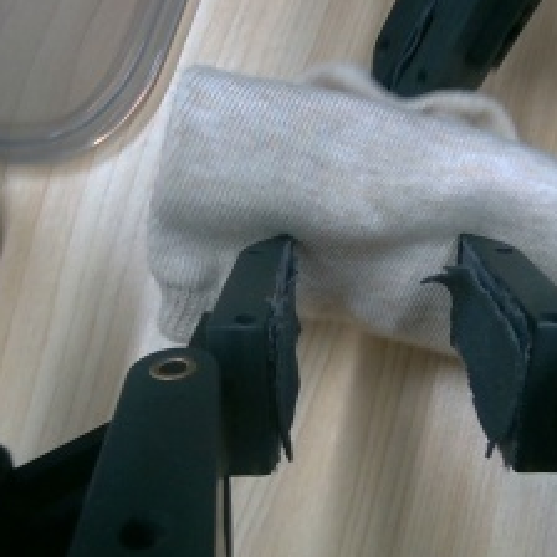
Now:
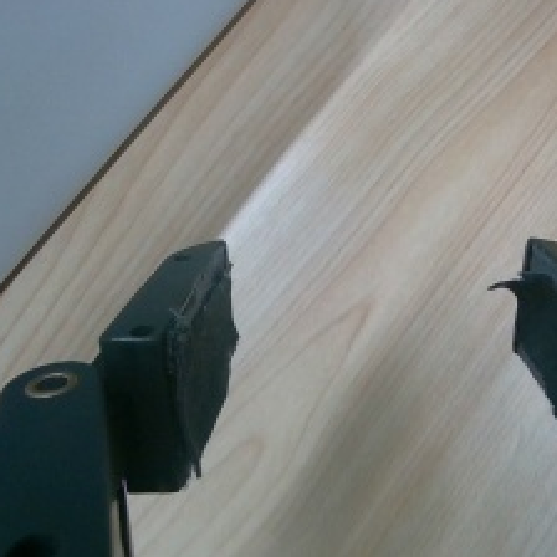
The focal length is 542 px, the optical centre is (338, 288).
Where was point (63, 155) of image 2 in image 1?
out of view
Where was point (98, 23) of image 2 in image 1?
out of view
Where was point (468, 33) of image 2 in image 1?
hidden
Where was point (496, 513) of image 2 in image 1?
out of view
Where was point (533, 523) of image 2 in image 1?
out of view
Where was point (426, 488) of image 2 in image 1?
out of view
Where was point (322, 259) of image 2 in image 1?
out of view
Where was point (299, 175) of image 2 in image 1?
out of view
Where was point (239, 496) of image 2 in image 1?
out of view
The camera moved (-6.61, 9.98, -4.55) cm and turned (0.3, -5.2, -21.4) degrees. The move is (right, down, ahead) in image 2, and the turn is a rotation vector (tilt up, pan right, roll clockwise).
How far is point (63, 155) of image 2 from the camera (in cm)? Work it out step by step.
Same point in image 1: out of view, so can't triangulate
Depth ~ 15.3 cm
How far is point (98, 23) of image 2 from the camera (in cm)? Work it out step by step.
Same point in image 1: out of view, so can't triangulate
Depth ~ 13.5 cm
